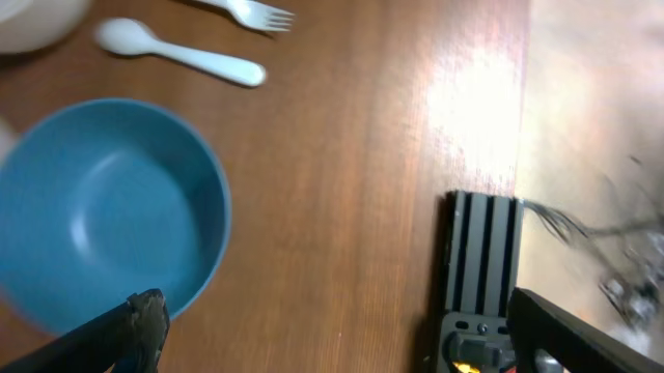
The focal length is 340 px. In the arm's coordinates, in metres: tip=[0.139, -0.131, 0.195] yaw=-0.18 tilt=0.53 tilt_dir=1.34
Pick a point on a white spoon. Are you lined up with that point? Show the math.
White spoon: at (126, 36)
Where the gripper would land: (324, 247)
Error right in the image ≈ -0.181 m
Error up in the image ≈ 0.189 m
Image right, in the arm's axes = (cos(yaw), sin(yaw)) = (cos(-0.18), sin(-0.18)) = (0.984, -0.179)
Image up, in the arm's axes = (-sin(yaw), cos(yaw)) = (0.179, 0.984)
Move = error right × image right + error up × image up = -0.181 × (0.984, -0.179) + 0.189 × (0.179, 0.984) = (-0.144, 0.218) m
Target = tip + move = (0.139, -0.131) + (-0.144, 0.218) = (-0.005, 0.087) m
Length of the move = √((-0.144)² + 0.218²) = 0.261 m
Lined up (within 0.02 m)? 0.261 ≥ 0.02, so no
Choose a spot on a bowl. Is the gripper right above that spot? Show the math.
Bowl: at (116, 193)
Where the gripper would land: (324, 247)
Error right in the image ≈ -0.184 m
Error up in the image ≈ 0.047 m
Image right, in the arm's axes = (cos(yaw), sin(yaw)) = (cos(-0.18), sin(-0.18)) = (0.984, -0.179)
Image up, in the arm's axes = (-sin(yaw), cos(yaw)) = (0.179, 0.984)
Move = error right × image right + error up × image up = -0.184 × (0.984, -0.179) + 0.047 × (0.179, 0.984) = (-0.173, 0.079) m
Target = tip + move = (0.139, -0.131) + (-0.173, 0.079) = (-0.034, -0.052) m
Length of the move = √((-0.173)² + 0.079²) = 0.190 m
Lined up (within 0.02 m)? 0.190 ≥ 0.02, so no
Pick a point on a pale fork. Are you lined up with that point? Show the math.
Pale fork: at (261, 17)
Where the gripper would land: (324, 247)
Error right in the image ≈ -0.059 m
Error up in the image ≈ 0.212 m
Image right, in the arm's axes = (cos(yaw), sin(yaw)) = (cos(-0.18), sin(-0.18)) = (0.984, -0.179)
Image up, in the arm's axes = (-sin(yaw), cos(yaw)) = (0.179, 0.984)
Move = error right × image right + error up × image up = -0.059 × (0.984, -0.179) + 0.212 × (0.179, 0.984) = (-0.020, 0.219) m
Target = tip + move = (0.139, -0.131) + (-0.020, 0.219) = (0.119, 0.088) m
Length of the move = √((-0.020)² + 0.219²) = 0.220 m
Lined up (within 0.02 m)? 0.220 ≥ 0.02, so no
